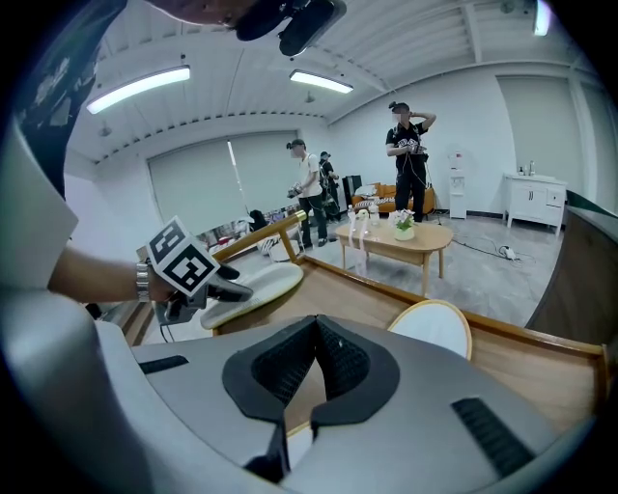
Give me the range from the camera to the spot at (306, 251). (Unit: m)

Somewhere near 2.310 m.

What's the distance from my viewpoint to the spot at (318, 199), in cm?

Estimated at 209.7 cm.

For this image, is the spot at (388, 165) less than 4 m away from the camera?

yes

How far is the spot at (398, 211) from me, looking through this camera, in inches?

The spot at (398, 211) sits about 34.2 in away.

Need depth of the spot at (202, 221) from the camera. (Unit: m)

2.609 m.

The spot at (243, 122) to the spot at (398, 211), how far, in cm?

I'd say 346.6 cm.

